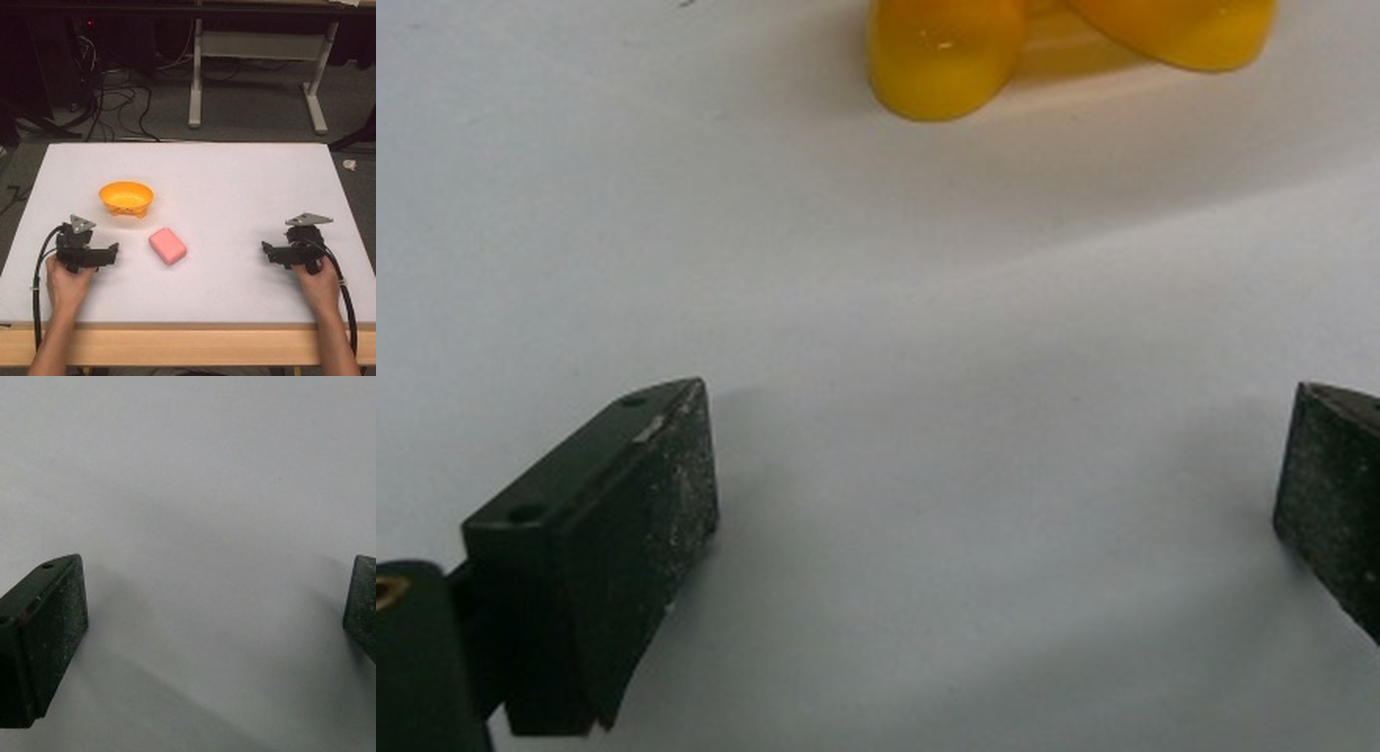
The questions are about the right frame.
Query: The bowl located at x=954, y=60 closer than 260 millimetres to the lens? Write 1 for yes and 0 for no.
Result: 1
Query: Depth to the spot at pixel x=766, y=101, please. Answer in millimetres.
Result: 145 millimetres
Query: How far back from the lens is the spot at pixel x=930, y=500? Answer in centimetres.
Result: 10.2 centimetres
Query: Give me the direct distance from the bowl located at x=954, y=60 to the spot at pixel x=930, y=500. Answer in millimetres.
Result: 85 millimetres
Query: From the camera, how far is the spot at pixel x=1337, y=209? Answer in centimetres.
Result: 12.2 centimetres
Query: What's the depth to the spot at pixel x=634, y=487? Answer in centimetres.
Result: 7.3 centimetres
